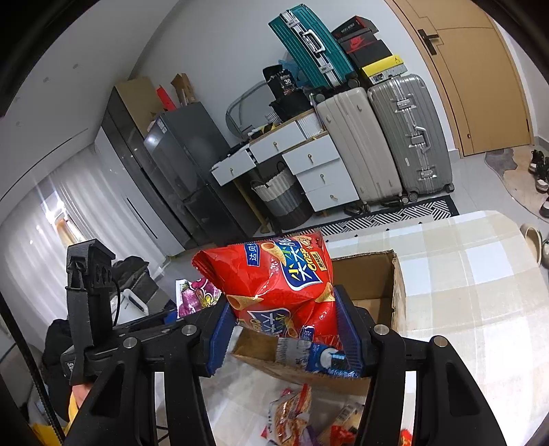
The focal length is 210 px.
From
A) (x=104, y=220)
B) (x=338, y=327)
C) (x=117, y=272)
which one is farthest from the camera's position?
(x=104, y=220)

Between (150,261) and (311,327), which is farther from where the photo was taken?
(150,261)

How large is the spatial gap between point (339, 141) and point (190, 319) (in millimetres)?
1398

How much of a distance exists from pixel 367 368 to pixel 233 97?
2.272 meters

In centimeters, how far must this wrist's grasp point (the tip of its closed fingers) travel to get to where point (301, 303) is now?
2.9

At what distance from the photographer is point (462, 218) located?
34.1 centimetres

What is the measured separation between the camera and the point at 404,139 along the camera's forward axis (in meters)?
1.043

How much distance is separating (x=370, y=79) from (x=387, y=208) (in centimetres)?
91.4

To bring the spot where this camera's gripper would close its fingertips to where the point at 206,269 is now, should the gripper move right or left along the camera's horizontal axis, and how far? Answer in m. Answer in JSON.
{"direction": "left", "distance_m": 0.040}

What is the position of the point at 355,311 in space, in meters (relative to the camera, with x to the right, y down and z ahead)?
(0.033, 0.034, 0.091)

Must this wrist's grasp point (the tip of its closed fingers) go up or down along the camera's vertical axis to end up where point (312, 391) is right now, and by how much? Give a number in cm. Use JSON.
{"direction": "down", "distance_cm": 20.4}

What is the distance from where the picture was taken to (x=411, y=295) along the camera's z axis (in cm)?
30.3

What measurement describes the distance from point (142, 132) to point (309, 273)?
2715 millimetres

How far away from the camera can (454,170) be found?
4.008 feet

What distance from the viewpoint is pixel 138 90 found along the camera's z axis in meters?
1.694

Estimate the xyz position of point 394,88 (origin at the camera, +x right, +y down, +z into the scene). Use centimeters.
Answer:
(63.1, -86.3, 86.1)

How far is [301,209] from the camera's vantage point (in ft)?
6.058

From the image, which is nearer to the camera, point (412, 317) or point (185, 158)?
point (412, 317)

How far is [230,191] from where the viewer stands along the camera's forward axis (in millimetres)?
2060

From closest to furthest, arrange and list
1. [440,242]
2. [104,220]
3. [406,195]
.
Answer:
[440,242], [406,195], [104,220]

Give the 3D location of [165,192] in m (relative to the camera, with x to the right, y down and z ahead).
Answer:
(-1.532, -0.587, 2.376)

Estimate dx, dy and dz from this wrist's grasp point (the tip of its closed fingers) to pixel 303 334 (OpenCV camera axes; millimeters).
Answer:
(9, 15, -24)

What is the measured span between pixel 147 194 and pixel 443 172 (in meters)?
3.432

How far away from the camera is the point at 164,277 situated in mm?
2987

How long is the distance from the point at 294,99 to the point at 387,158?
73.5cm

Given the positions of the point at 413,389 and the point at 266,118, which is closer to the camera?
the point at 413,389

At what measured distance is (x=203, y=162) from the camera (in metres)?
1.875
